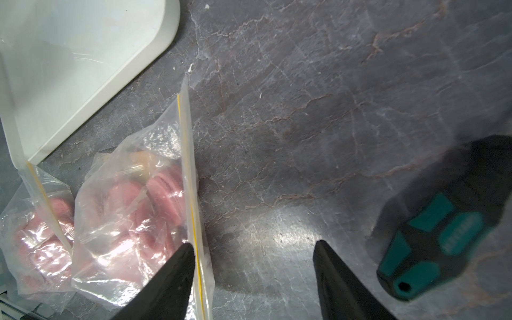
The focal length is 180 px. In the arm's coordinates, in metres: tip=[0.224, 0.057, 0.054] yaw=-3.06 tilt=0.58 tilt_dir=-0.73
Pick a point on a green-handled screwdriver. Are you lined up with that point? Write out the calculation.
Green-handled screwdriver: at (434, 242)
Where the gripper would land: (278, 222)
Gap right in the picture ≈ 0.080 m
Gap up in the picture ≈ 0.013 m (as if seen from straight overhead; perspective puts the point's pixel below the landing spot)
Picture right, in the arm's axes = (cos(yaw), sin(yaw)) = (cos(-3.06), sin(-3.06)) = (-0.997, -0.082)
Picture up, in the arm's axes = (-sin(yaw), cos(yaw)) = (0.082, -0.997)
Move = gap right · picture right + gap up · picture up = 0.080 · (-0.997, -0.082) + 0.013 · (0.082, -0.997) = (-0.079, -0.020) m
New position = tip + move = (0.224, 0.057) + (-0.079, -0.020) = (0.145, 0.037) m
Length of the move = √((-0.079)² + (-0.020)²) = 0.081 m
Lined up (within 0.02 m)? 0.081 ≥ 0.02, so no
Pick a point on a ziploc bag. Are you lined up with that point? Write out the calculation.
Ziploc bag: at (137, 215)
Where the gripper would land: (278, 222)
Gap right in the picture ≈ -0.108 m
Gap up in the picture ≈ 0.001 m
Picture right, in the arm's axes = (cos(yaw), sin(yaw)) = (cos(-3.06), sin(-3.06)) = (-0.997, -0.082)
Picture up, in the arm's axes = (-sin(yaw), cos(yaw)) = (0.082, -0.997)
Move = gap right · picture right + gap up · picture up = -0.108 · (-0.997, -0.082) + 0.001 · (0.082, -0.997) = (0.108, 0.008) m
New position = tip + move = (0.224, 0.057) + (0.108, 0.008) = (0.332, 0.065) m
Length of the move = √(0.108² + 0.008²) = 0.108 m
Lined up (within 0.02 m)? 0.108 ≥ 0.02, so no
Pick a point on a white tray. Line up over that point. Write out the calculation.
White tray: at (75, 48)
Where the gripper would land: (278, 222)
Gap right in the picture ≈ -0.266 m
Gap up in the picture ≈ 0.169 m
Picture right, in the arm's axes = (cos(yaw), sin(yaw)) = (cos(-3.06), sin(-3.06)) = (-0.997, -0.082)
Picture up, in the arm's axes = (-sin(yaw), cos(yaw)) = (0.082, -0.997)
Move = gap right · picture right + gap up · picture up = -0.266 · (-0.997, -0.082) + 0.169 · (0.082, -0.997) = (0.279, -0.147) m
New position = tip + move = (0.224, 0.057) + (0.279, -0.147) = (0.503, -0.090) m
Length of the move = √(0.279² + (-0.147)²) = 0.315 m
Lined up already (within 0.02 m)? 0.315 ≥ 0.02, so no
